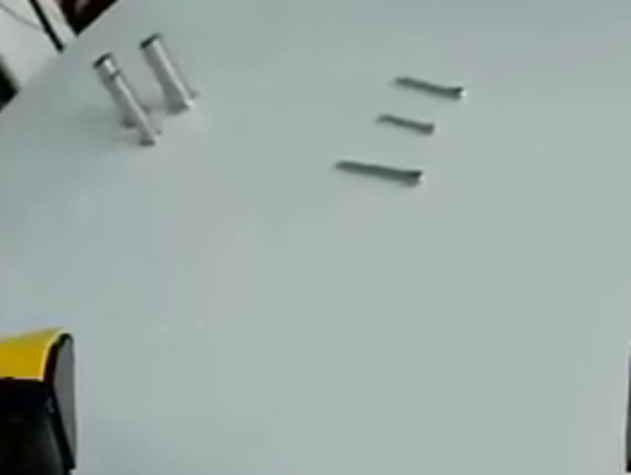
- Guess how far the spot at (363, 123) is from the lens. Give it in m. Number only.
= 0.303
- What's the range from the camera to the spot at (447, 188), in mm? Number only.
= 246
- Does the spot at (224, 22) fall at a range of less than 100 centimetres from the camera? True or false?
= True.
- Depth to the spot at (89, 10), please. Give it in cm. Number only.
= 210.5
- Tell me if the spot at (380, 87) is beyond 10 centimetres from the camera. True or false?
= True.
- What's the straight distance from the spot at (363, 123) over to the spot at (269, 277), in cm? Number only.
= 11.5
